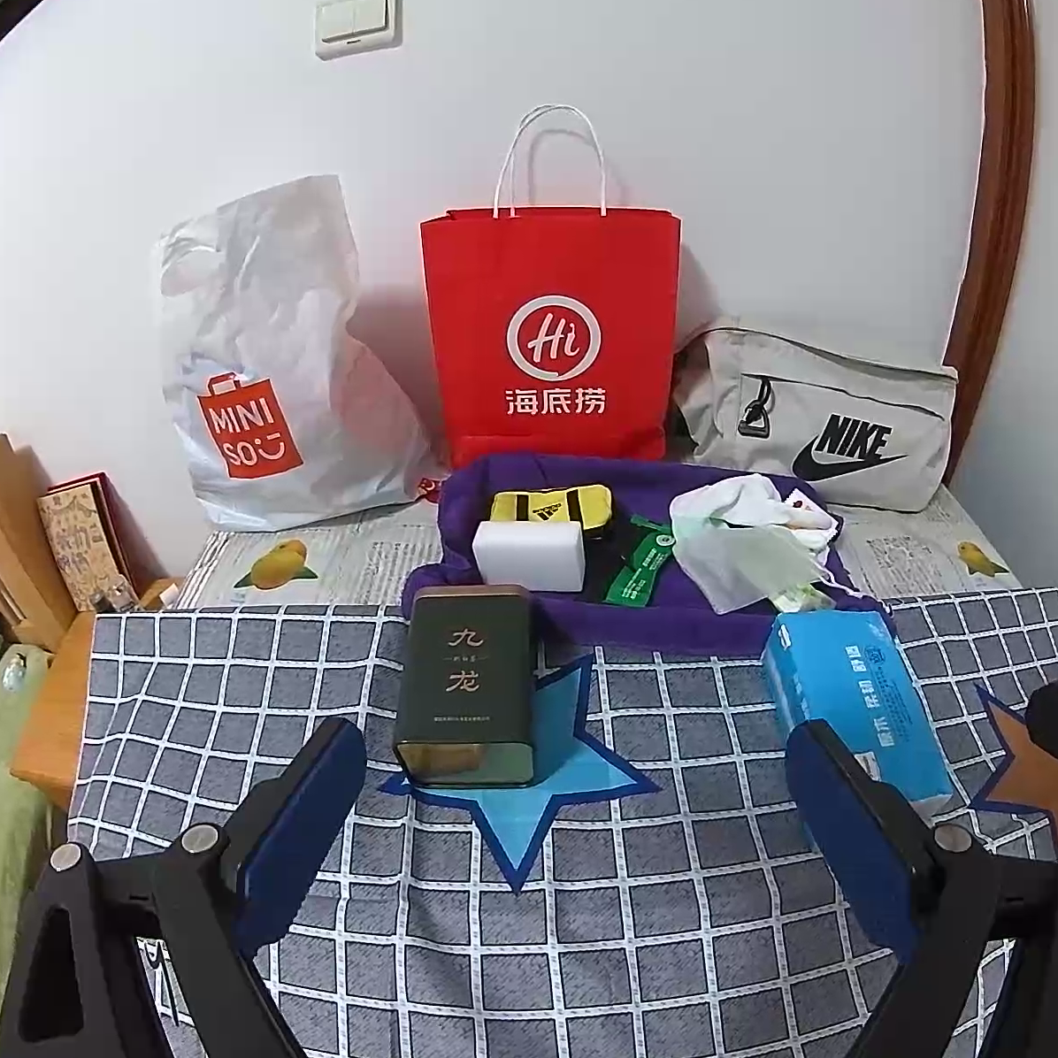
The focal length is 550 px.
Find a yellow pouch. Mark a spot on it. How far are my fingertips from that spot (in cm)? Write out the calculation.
Where the fingertips would meet: at (574, 714), depth: about 13.1 cm
Yellow pouch: at (554, 508), depth: about 48.9 cm
Ahead = object depth - fingertip depth = 48.9 - 13.1 = 35.8 cm
Right of the fingertips: about -1.9 cm
Down from the fingertips: about -9.3 cm
Distance = sqrt(ahead^2 + right^2 + down^2) = sqrt(35.8^2 + (-1.9)^2 + (-9.3)^2) = 37.0 cm
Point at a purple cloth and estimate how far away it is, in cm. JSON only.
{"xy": [638, 617], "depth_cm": 38.3}
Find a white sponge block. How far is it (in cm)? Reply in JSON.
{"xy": [532, 556], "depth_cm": 41.1}
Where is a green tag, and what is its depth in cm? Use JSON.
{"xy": [638, 569], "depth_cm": 45.3}
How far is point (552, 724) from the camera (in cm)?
35.7
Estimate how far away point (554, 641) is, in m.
0.401
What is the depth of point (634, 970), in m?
0.235
